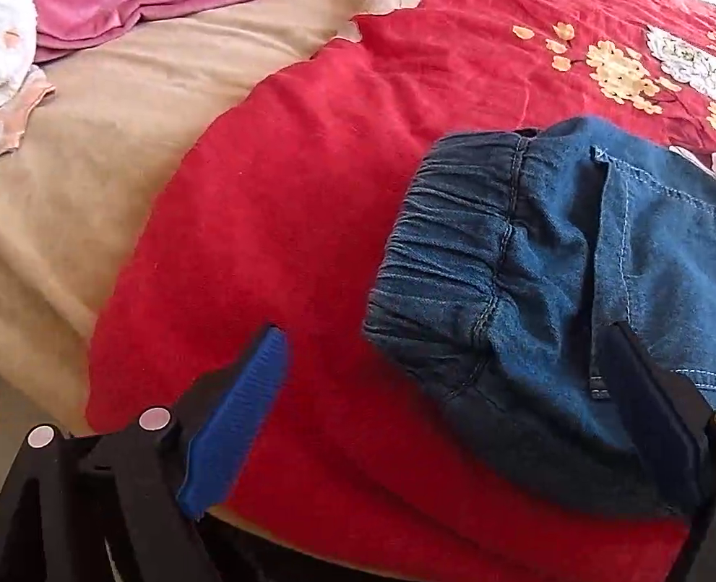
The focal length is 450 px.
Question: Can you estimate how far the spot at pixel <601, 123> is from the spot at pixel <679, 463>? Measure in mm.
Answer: 151

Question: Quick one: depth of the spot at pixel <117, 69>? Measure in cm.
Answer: 27.6

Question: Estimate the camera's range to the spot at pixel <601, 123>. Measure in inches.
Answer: 6.3

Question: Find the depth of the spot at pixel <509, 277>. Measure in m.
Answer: 0.129

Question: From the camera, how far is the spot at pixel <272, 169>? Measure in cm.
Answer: 19.1

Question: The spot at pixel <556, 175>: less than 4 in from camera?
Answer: No.

